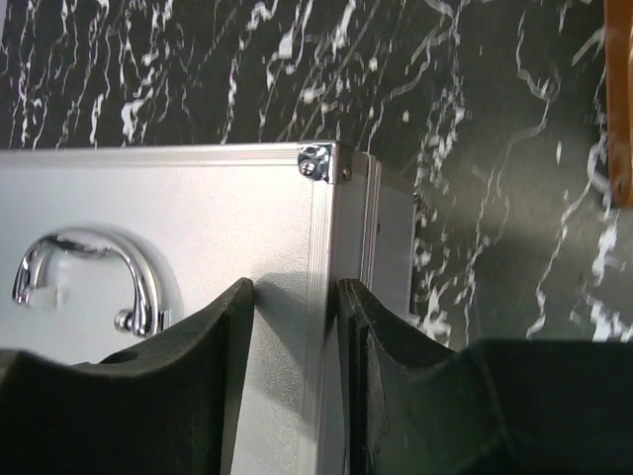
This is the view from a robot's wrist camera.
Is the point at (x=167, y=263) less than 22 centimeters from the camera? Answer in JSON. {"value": true}
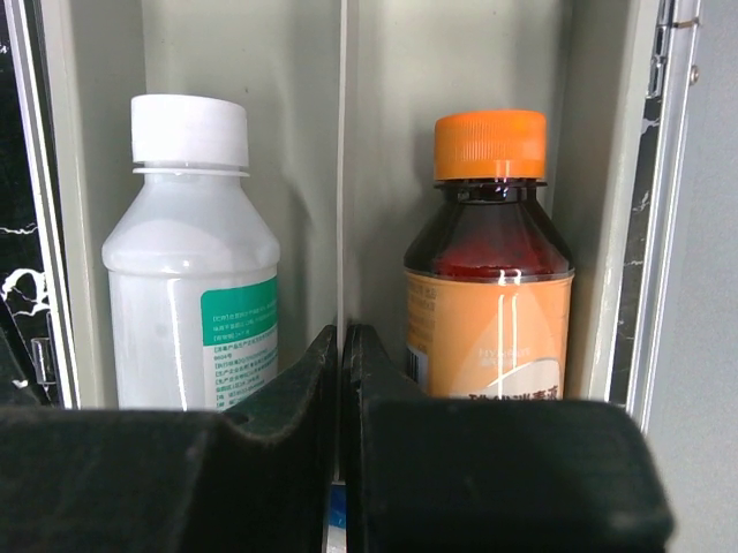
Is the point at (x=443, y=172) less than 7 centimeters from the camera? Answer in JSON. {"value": false}
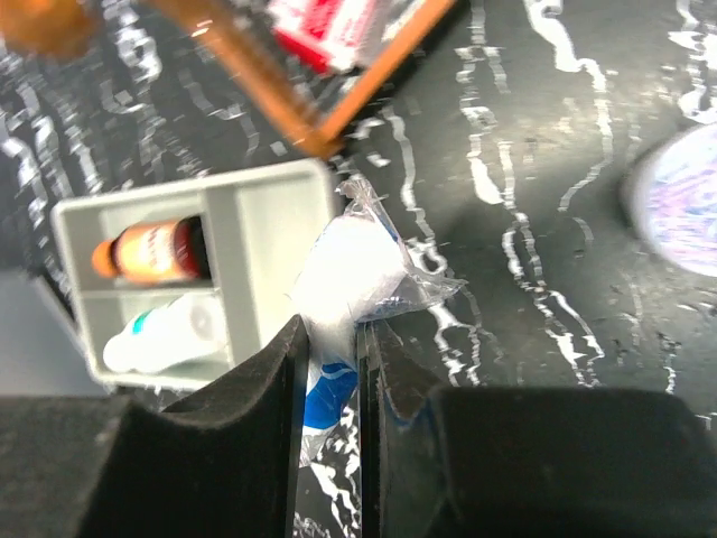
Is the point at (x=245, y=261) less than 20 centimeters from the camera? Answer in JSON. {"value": false}
